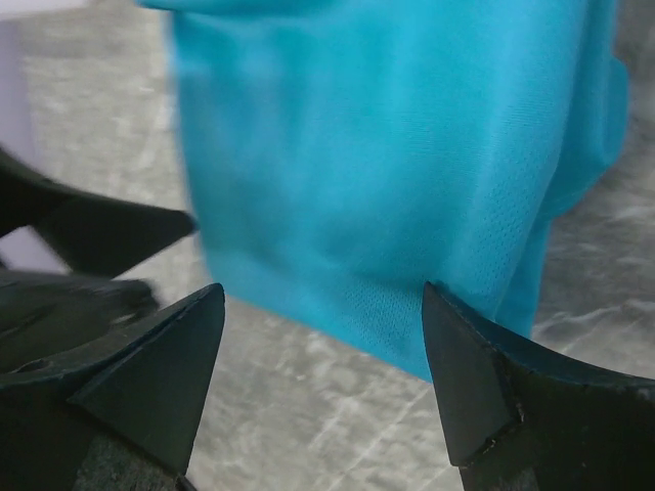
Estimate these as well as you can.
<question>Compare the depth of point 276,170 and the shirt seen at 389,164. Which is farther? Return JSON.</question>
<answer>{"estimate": "point 276,170"}</answer>
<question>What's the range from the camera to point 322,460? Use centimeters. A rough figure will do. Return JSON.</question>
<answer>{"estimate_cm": 29}</answer>
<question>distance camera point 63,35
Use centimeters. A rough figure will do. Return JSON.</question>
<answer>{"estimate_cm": 40}</answer>
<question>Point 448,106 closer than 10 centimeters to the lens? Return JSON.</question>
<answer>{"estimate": false}</answer>
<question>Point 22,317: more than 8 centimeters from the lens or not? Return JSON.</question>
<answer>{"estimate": true}</answer>
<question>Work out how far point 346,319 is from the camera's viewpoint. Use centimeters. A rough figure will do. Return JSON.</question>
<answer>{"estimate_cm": 19}</answer>
